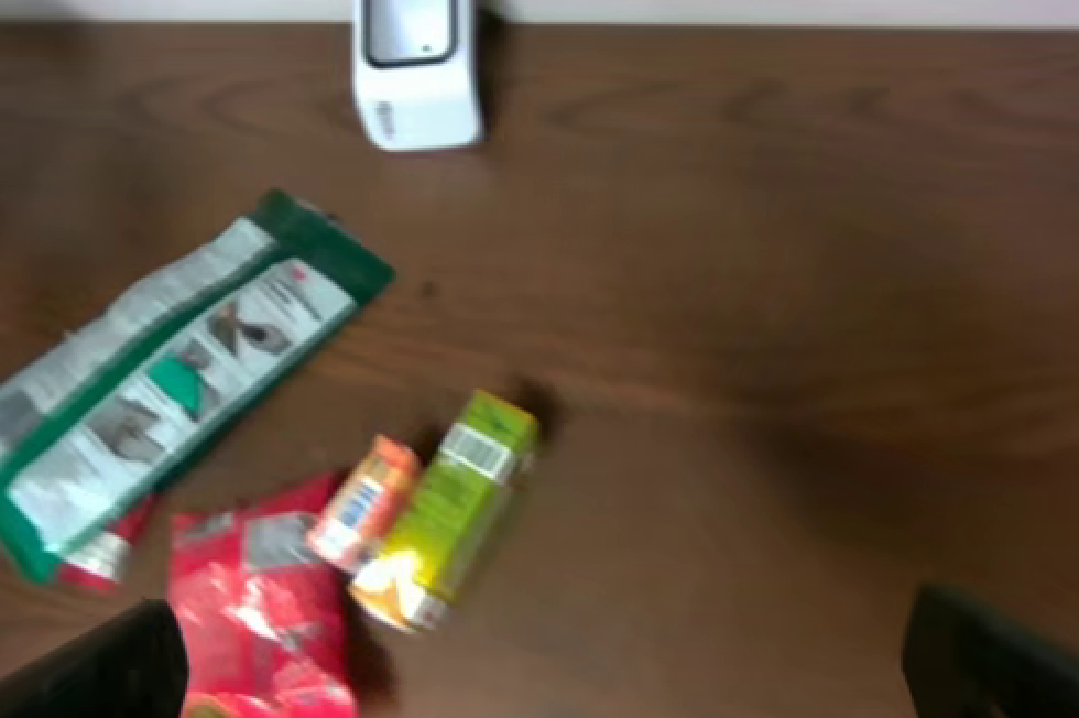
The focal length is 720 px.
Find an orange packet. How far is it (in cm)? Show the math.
Position in the image: (364, 509)
Edge pixels: (326, 561), (408, 449)
Span in the image = √((408 − 326)² + (561 − 449)²) = 139 px
True span ≈ 7.4 cm
Distance = focal length × true span ÷ span in the image = 720 × 7.4 ÷ 139 = 38.3 cm
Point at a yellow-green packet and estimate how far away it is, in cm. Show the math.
Position in the image: (408, 582)
Edge pixels: (384, 620), (518, 411)
Span in the image = √((518 − 384)² + (620 − 411)²) = 248 px
True span ≈ 13.0 cm
Distance = focal length × true span ÷ span in the image = 720 × 13.0 ÷ 248 = 37.7 cm
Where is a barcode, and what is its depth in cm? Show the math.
Position in the image: (472, 448)
Edge pixels: (448, 436), (507, 467)
Span in the image = √((507 − 448)² + (467 − 436)²) = 67 px
True span ≈ 3.7 cm
Distance = focal length × true span ÷ span in the image = 720 × 3.7 ÷ 67 = 39.8 cm
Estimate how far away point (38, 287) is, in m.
0.548
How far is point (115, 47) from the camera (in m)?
0.652
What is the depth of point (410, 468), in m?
0.396
